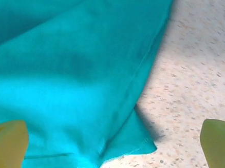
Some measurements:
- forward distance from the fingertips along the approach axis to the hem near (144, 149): 3.6 inches
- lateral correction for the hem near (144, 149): right
